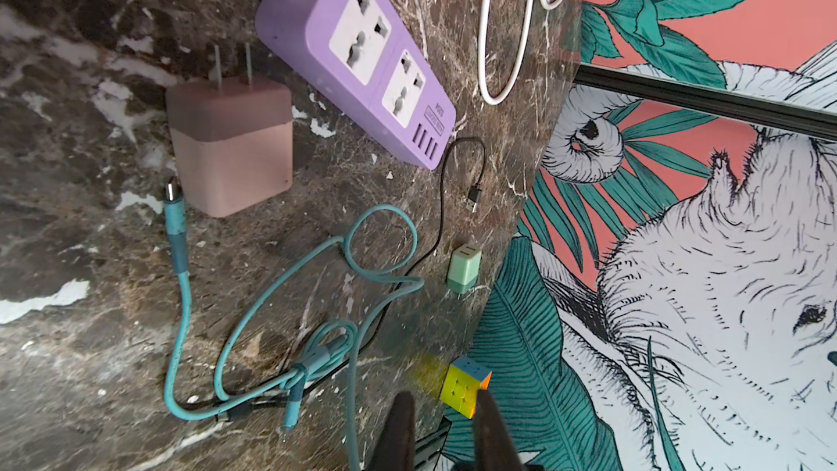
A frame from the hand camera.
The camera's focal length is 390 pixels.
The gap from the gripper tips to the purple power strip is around 15 centimetres.
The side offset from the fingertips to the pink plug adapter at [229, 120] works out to 8 centimetres left.
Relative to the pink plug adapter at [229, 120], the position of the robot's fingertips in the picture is lower.
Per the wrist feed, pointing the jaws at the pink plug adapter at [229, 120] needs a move up.
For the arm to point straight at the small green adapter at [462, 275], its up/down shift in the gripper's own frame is 21 centimetres down.
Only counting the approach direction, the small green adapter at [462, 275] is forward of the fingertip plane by 32 centimetres.
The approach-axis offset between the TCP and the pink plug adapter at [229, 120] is 8 centimetres.
